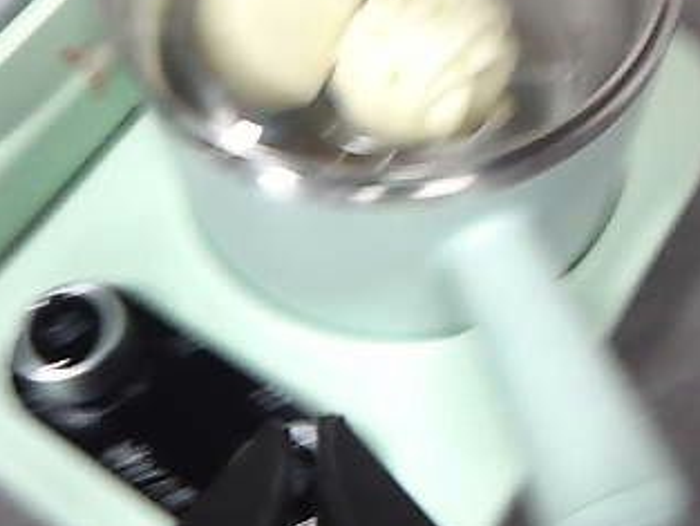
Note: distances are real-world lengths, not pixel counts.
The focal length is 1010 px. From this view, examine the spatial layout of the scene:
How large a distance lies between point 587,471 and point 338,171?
0.090 meters

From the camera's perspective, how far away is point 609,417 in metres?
0.236

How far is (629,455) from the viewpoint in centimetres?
23.0

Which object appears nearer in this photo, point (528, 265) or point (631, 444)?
point (631, 444)

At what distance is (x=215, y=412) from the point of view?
0.309 metres

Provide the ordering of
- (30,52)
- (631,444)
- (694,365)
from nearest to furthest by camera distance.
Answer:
(631,444)
(30,52)
(694,365)

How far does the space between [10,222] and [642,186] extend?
21.3cm

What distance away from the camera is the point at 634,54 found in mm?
259

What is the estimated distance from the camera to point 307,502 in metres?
0.141

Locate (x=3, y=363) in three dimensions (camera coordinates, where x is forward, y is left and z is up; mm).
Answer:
(322, 112, -32)

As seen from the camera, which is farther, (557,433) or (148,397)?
(148,397)

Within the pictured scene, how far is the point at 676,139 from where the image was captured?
0.351 meters

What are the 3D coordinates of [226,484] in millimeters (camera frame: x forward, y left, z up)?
(103, 13, -23)

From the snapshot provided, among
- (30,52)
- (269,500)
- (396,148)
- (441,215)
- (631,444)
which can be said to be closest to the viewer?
(269,500)

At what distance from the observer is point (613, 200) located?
0.329 m

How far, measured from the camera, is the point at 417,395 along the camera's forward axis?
1.016 ft

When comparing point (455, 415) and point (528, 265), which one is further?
point (455, 415)

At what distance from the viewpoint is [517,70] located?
12.60 inches

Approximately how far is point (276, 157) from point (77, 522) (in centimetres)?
12.9

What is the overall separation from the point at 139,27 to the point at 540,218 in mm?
124

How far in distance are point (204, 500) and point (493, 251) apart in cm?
17.1

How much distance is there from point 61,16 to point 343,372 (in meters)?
0.157

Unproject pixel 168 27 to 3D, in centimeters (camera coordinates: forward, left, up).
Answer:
(30.0, 5.5, 7.1)
